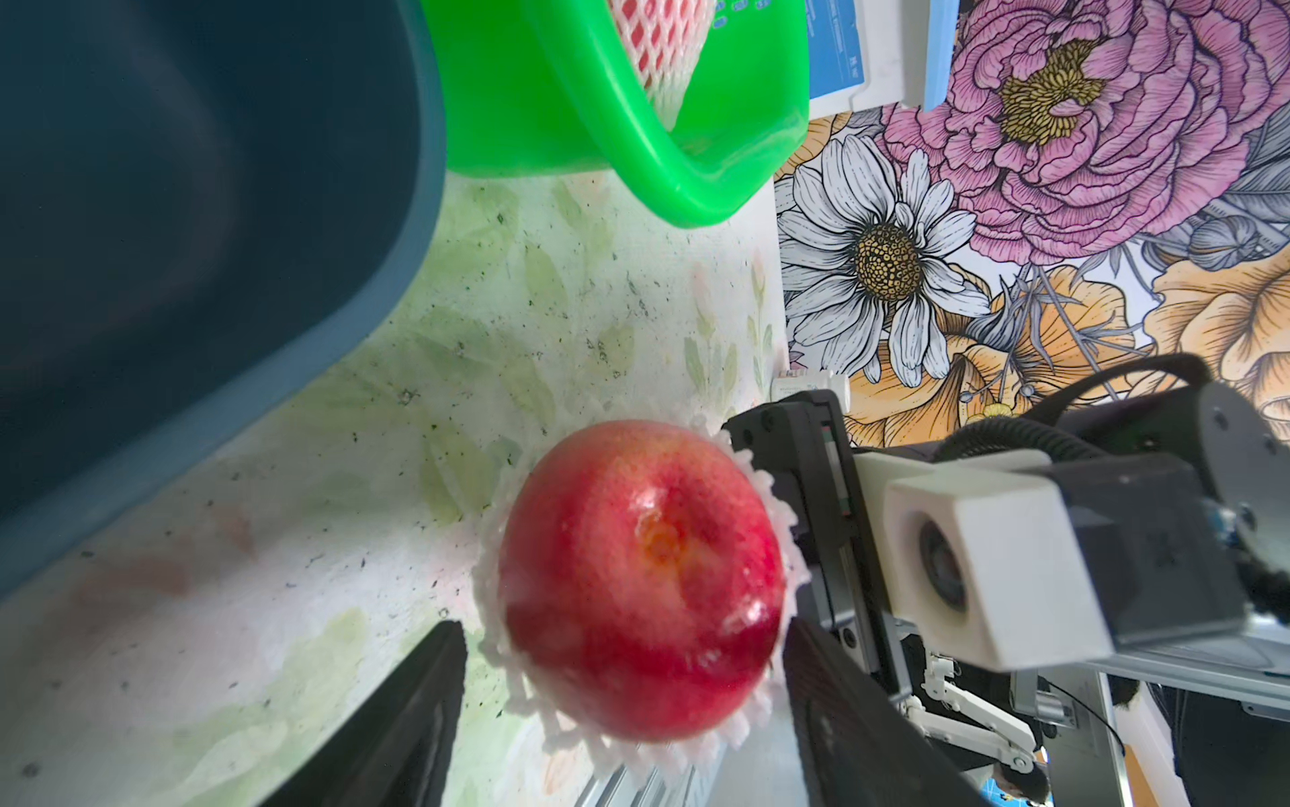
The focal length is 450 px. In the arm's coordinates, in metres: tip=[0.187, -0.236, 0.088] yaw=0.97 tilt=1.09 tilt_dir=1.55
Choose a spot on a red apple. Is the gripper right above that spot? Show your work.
Red apple: at (642, 569)
Going straight down, the gripper lands at: (631, 646)
Gap right in the image ≈ -0.005 m (measured parallel to the ground, though from here the point appears right of the landing spot)
Gap up in the image ≈ 0.017 m
Image right, in the arm's axes = (cos(yaw), sin(yaw)) = (cos(0.97), sin(0.97)) = (0.565, 0.825)
Image up, in the arm's axes = (-sin(yaw), cos(yaw)) = (-0.825, 0.565)
Move = gap right * image right + gap up * image up = -0.005 * (0.565, 0.825) + 0.017 * (-0.825, 0.565) = (-0.017, 0.005) m
Target = tip + move = (0.187, -0.236) + (-0.017, 0.005) = (0.170, -0.231) m
Distance to move = sqrt((-0.017)^2 + 0.005^2) = 0.018 m
Lined up (within 0.02 m)? 0.018 < 0.02, so yes
